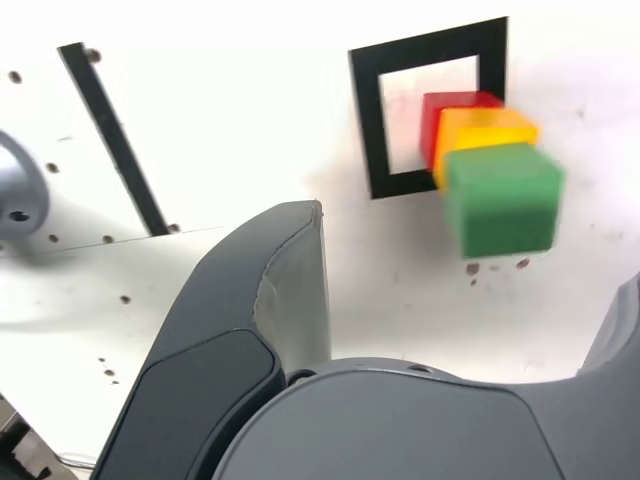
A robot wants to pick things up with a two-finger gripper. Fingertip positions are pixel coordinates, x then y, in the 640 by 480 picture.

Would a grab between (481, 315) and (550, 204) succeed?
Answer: No

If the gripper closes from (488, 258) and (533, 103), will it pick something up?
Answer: Yes

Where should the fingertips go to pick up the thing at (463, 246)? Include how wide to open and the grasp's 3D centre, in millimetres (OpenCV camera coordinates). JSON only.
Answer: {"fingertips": [[433, 235], [552, 131]], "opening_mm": 71, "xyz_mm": [83, -26, 189]}

